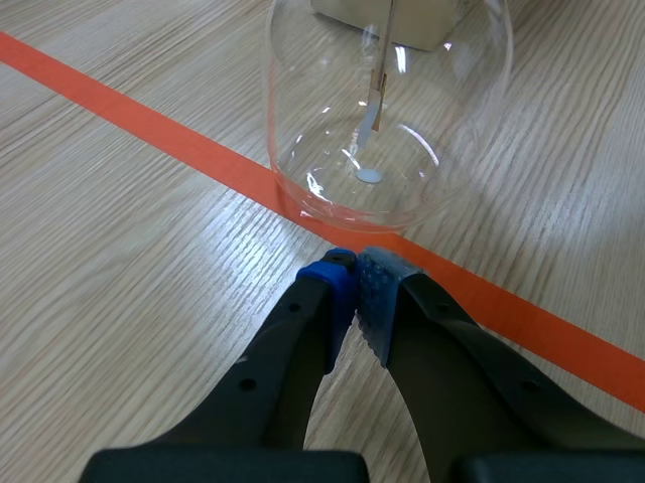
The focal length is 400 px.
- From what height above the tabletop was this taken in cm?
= 14.9
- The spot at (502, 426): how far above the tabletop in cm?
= 8.1
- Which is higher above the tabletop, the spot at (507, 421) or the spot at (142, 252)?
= spot at (507, 421)
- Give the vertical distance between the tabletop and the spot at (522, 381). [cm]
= 8.1
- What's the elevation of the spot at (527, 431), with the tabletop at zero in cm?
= 8.7
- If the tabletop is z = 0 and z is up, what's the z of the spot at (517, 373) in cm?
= 8.0
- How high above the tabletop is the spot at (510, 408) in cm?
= 8.5
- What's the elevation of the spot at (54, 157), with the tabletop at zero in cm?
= 0.0
